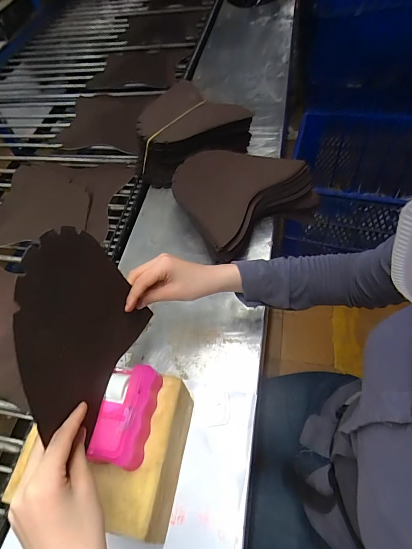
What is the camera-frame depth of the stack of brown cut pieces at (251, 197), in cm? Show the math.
Opposite edges: (199, 233), (305, 162)
Real size across the view ≈ 26.4 cm
Size in pixels = √((305 - 199)² + (233 - 162)²) = 128 px
Focal length ≈ 330 px
Depth = focal length × real size / size in pixels = 330 × 26.4 / 128 = 68.1 cm
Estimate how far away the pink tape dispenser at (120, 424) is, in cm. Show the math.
Opposite edges: (146, 365), (120, 468)
Real size across the view ≈ 12.4 cm
Size in pixels = √((146 - 120)² + (468 - 365)²) = 106 px
Depth = focal length × real size / size in pixels = 330 × 12.4 / 106 = 38.6 cm
